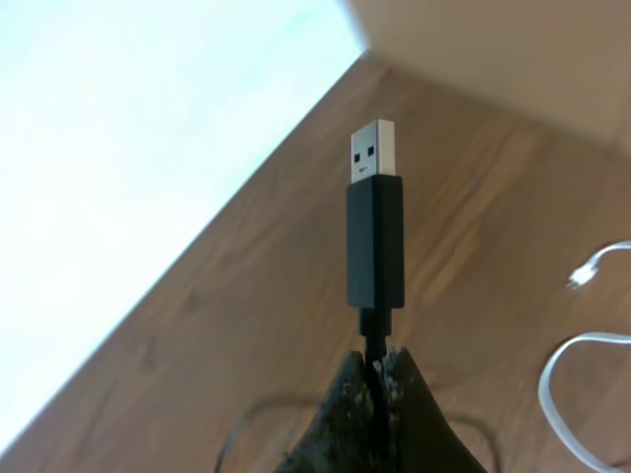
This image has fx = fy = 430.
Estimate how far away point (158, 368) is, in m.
0.556
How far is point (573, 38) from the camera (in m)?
0.405
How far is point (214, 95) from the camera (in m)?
0.561
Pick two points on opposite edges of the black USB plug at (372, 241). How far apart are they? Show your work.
Real size ≈ 1.3 cm
Edge pixels: (347, 241), (402, 241)
Size in the image = 402 - 347 = 55 px
